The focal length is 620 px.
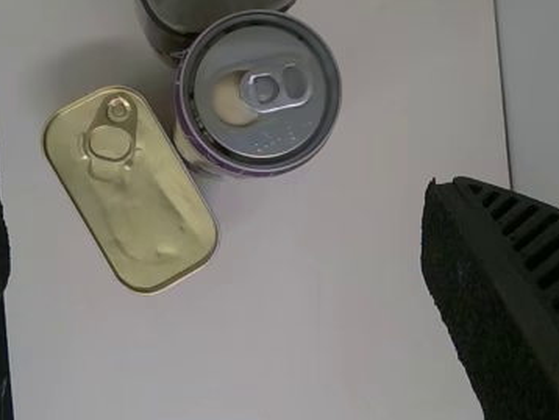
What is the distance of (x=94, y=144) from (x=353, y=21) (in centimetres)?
17.3

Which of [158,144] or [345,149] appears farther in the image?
[345,149]

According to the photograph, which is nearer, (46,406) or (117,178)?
(117,178)

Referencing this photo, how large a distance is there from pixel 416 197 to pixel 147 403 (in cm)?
19.6

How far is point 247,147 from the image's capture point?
205mm

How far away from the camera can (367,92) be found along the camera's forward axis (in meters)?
0.37

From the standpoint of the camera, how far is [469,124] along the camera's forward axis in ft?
1.25

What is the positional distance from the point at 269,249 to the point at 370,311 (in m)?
0.07

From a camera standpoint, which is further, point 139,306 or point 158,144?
point 139,306

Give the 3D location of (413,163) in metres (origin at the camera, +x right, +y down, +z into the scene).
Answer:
(0.080, -0.029, 0.374)

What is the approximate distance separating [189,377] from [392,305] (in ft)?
0.41

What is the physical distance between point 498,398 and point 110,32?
308 mm

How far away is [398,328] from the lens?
375 millimetres

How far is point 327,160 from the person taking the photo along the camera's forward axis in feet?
1.19

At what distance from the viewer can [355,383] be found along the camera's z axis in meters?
0.37

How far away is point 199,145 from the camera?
205mm

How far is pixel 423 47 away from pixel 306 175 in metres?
0.11

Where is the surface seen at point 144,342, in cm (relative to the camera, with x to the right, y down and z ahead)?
(-7.6, 7.4, 34.7)

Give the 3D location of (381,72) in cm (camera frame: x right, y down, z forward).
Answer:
(6.2, -8.3, 36.8)

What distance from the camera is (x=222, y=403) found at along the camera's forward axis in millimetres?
357

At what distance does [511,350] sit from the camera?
81 millimetres
